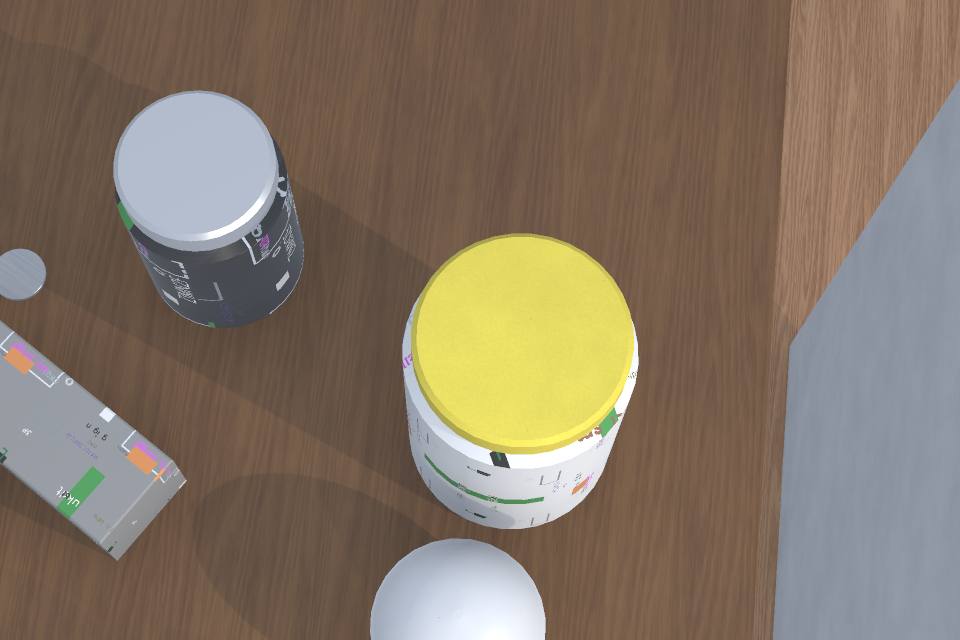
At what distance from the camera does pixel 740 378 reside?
2.441ft

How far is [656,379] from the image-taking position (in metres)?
0.74

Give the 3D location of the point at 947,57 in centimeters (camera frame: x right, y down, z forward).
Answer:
(48.0, -27.0, 183.3)

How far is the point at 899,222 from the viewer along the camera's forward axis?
4.248 ft

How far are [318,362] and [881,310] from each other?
687 millimetres

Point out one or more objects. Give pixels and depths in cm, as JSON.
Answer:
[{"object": "jar", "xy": [517, 378], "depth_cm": 60.1}]

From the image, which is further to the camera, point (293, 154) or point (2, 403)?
point (293, 154)

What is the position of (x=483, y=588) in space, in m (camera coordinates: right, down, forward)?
(0.001, 0.098, 0.652)

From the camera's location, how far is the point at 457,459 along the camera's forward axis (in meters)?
0.63

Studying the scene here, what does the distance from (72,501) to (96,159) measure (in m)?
0.16

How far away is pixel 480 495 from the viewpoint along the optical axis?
0.67m

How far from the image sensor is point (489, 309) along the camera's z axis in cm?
60.8

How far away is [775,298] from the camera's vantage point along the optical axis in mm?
1752

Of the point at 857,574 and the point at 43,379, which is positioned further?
the point at 857,574

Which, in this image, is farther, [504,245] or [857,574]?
[857,574]

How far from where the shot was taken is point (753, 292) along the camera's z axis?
29.74 inches

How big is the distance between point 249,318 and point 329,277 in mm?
41

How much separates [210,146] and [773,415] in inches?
44.77
